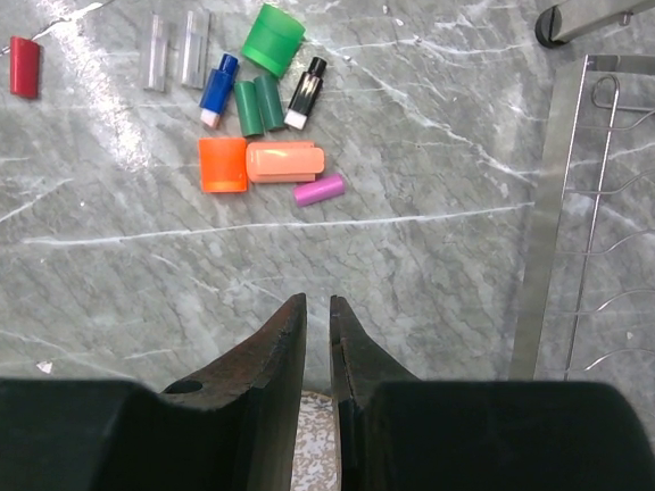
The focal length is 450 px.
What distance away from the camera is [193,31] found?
0.846 ft

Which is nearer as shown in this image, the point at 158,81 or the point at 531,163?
the point at 158,81

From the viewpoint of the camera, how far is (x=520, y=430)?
31 mm

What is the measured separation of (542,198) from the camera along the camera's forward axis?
0.28m

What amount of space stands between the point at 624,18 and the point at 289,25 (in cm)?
16.8

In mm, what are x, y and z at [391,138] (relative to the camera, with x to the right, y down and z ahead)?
(40, -66, 276)

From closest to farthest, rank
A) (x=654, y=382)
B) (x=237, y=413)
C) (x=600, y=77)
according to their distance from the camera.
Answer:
(x=237, y=413)
(x=600, y=77)
(x=654, y=382)

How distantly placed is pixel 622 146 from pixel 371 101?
0.17 metres

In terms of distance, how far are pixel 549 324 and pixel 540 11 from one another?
201 millimetres

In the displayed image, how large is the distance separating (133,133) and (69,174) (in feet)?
0.15

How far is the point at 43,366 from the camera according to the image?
28.4 cm

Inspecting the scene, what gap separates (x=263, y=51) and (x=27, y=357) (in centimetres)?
23.9

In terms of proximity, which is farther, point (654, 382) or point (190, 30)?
point (654, 382)

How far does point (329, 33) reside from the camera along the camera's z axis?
0.26 metres

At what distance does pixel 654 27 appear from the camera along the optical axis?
10.82 inches

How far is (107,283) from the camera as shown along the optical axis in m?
0.28

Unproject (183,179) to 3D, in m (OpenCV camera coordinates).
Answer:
(-0.087, -0.040, 0.271)

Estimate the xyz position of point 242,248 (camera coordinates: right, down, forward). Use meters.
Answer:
(-0.053, 0.002, 0.280)

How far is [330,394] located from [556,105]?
9.09 inches

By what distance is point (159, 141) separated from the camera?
0.27m

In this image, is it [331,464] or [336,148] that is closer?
[336,148]

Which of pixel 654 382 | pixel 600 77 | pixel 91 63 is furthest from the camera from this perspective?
pixel 654 382

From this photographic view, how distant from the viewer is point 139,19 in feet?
0.84
